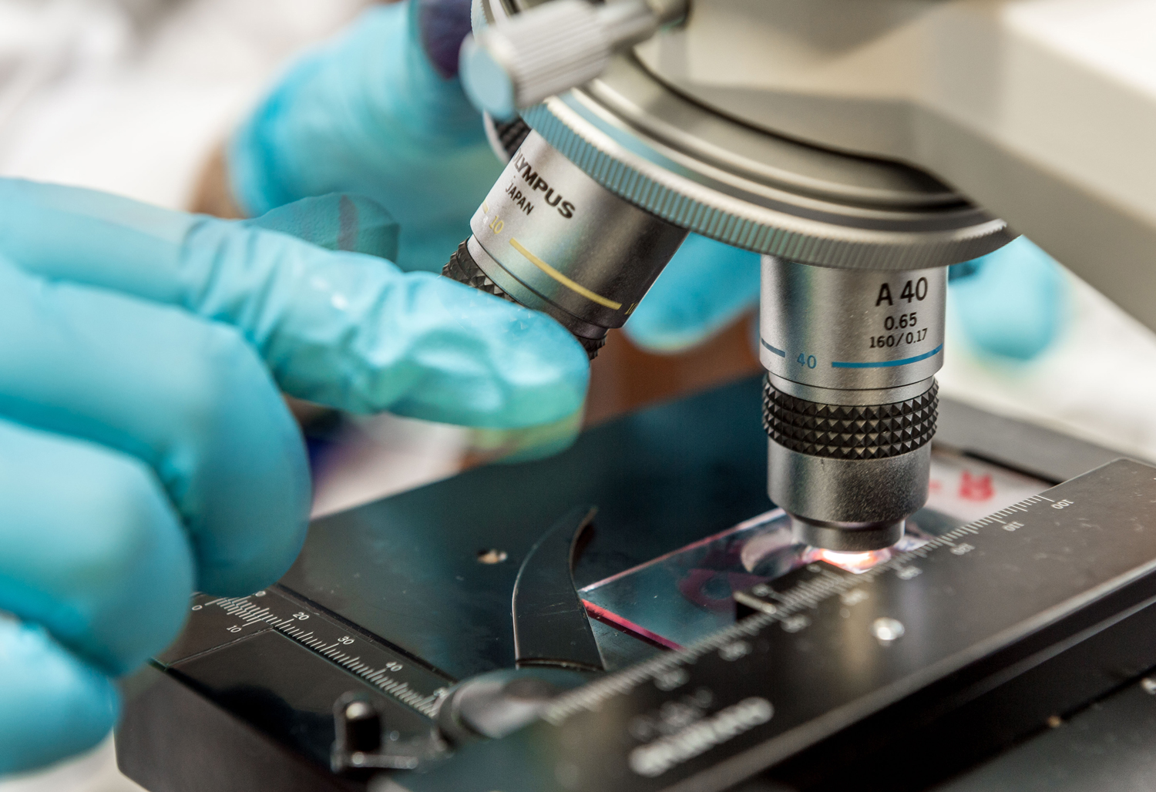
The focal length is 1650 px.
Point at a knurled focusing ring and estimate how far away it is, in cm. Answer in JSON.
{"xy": [848, 424], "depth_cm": 21.8}
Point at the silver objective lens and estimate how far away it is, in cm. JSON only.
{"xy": [850, 397], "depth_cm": 21.6}
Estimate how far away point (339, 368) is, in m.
0.210
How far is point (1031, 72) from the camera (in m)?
0.181
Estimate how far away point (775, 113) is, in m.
0.192
